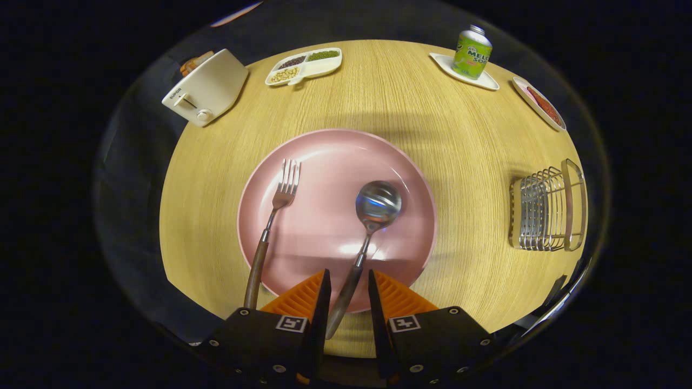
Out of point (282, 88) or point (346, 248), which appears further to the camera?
point (282, 88)

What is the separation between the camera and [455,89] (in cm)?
20.5

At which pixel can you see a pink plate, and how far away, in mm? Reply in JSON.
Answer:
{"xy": [325, 161], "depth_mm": 204}

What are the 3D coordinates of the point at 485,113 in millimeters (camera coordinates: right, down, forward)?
(221, -165, 189)

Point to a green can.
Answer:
(471, 53)

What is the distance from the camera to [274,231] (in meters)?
0.20

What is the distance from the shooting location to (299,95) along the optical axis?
252 mm

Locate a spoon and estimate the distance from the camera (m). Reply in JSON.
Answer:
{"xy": [377, 202], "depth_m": 0.157}

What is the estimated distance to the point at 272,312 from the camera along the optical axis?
0.08 metres

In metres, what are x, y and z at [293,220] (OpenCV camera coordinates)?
(-0.068, 0.025, 0.200)

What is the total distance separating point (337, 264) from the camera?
7.21 inches

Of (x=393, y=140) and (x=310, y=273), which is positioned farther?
(x=393, y=140)

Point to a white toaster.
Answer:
(208,89)

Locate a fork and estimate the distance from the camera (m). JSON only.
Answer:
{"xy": [275, 207], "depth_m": 0.194}

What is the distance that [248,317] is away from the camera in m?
0.06

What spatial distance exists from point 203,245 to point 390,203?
317mm

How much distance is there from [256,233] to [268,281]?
0.07 metres

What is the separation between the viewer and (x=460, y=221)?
0.582 ft

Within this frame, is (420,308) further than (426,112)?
No

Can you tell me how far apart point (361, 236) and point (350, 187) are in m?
0.06

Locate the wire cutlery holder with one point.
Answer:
[545,213]

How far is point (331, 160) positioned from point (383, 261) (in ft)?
0.47

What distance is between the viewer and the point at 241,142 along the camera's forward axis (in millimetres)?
249
